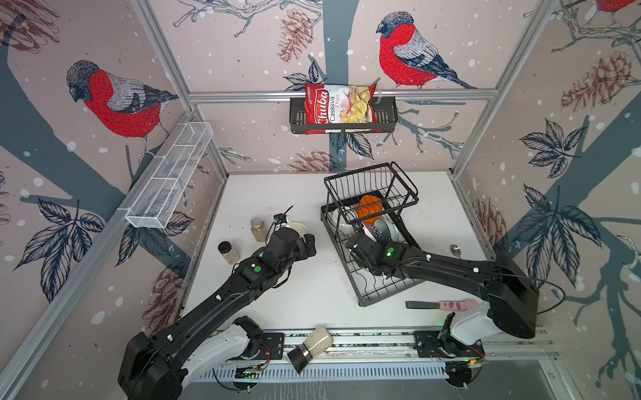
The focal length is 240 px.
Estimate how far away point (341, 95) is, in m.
0.872
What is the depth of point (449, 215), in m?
1.058
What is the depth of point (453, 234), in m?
1.018
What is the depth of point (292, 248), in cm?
61.6
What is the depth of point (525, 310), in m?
0.434
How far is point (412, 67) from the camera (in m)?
0.902
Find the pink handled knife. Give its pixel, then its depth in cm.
(455, 304), 79.9 cm
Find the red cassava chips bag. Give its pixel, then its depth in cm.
(324, 103), 87.8 cm
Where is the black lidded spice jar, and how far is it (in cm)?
(224, 246), 86.5 cm
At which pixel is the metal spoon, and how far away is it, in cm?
(455, 249), 94.5 cm
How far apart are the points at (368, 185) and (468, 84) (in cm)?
56.1
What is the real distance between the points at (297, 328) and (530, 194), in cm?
88.0
